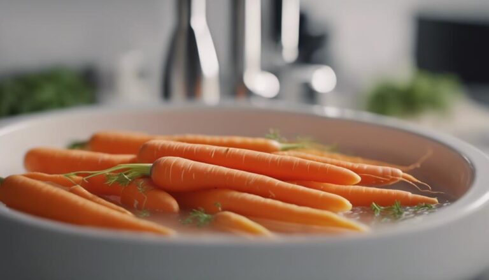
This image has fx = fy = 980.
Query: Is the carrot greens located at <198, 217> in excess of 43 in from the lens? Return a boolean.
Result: False
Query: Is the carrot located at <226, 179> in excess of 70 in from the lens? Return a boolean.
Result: False
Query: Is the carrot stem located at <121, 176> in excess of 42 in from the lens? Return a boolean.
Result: False
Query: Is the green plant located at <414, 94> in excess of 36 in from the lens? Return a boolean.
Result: True
